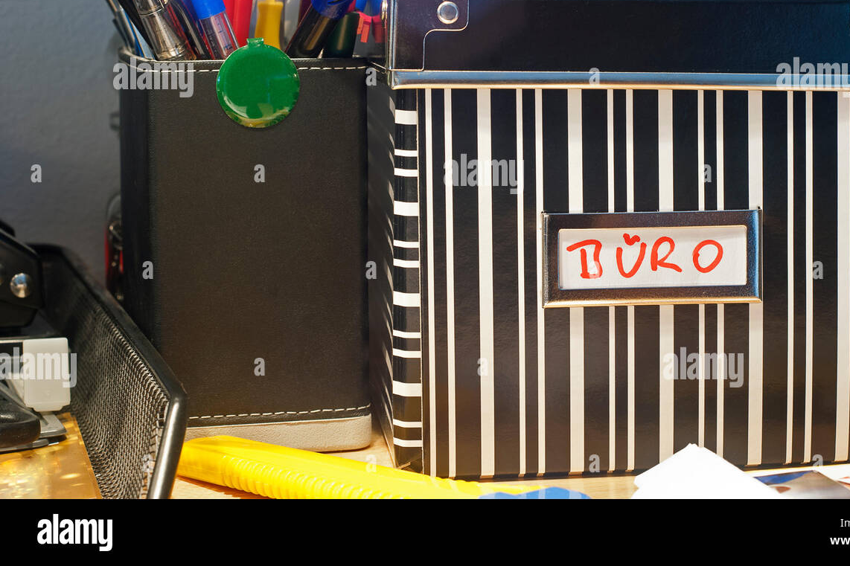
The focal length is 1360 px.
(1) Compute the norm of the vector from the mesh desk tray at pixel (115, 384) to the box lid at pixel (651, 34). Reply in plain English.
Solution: Straight-line distance, the mesh desk tray at pixel (115, 384) to the box lid at pixel (651, 34): 16.8 cm.
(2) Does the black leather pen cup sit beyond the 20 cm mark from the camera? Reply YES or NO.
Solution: YES
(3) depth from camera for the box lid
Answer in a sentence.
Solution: The box lid lies at roughly 35.2 cm from the camera.
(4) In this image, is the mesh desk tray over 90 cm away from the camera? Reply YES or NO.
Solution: NO
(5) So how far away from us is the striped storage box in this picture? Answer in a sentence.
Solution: The striped storage box sits 35.8 cm from the camera.
